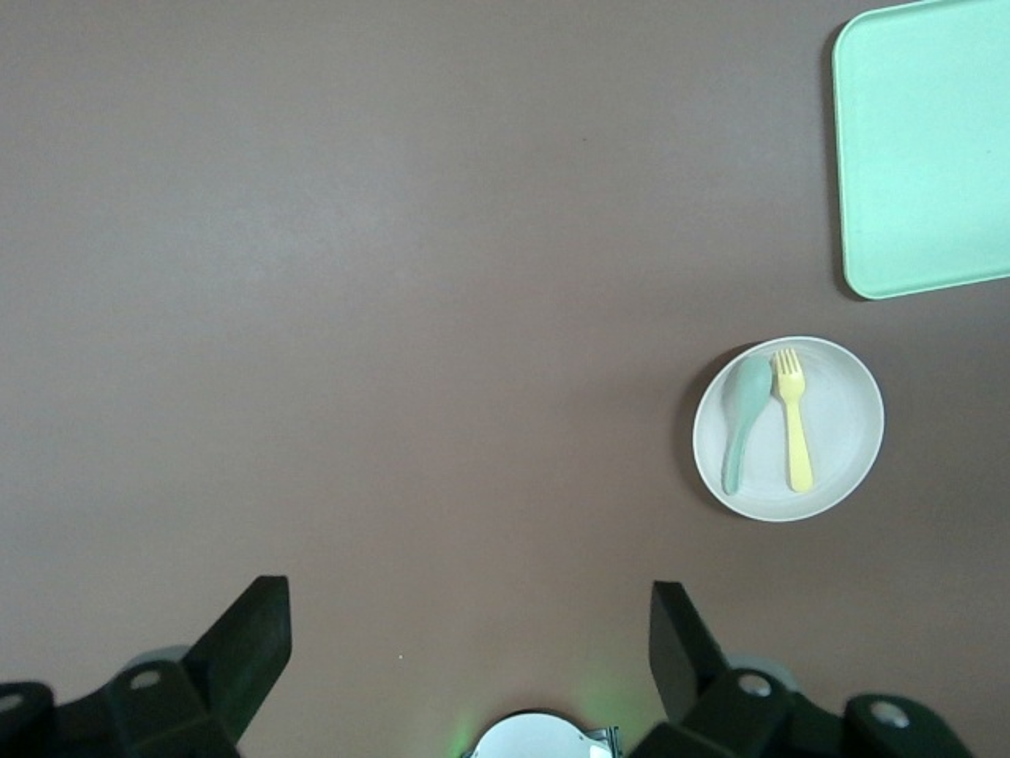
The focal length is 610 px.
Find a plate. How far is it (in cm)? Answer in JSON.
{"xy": [843, 403], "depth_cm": 64.3}
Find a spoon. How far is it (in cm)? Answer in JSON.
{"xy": [751, 390], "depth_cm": 62.1}
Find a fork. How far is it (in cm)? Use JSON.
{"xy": [791, 382], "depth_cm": 62.3}
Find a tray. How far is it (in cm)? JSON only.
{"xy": [920, 67], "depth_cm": 57.3}
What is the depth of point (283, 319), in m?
0.618
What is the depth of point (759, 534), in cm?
67.8
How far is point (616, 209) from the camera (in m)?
0.600
